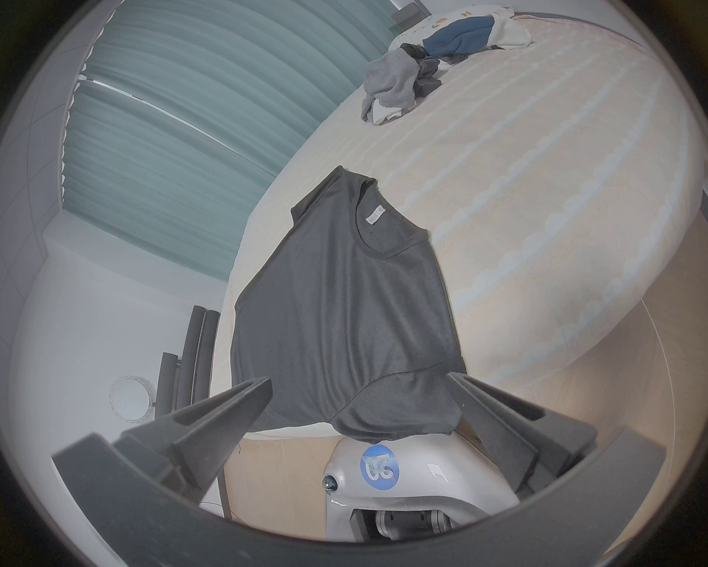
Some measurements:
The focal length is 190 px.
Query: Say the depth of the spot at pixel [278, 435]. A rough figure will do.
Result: That's 32 cm.
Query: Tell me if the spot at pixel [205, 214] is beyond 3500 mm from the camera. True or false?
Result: False
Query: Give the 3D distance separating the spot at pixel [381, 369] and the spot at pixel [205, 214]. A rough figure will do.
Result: About 222 cm.
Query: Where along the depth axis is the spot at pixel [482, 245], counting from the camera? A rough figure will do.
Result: Estimated at 16 cm.
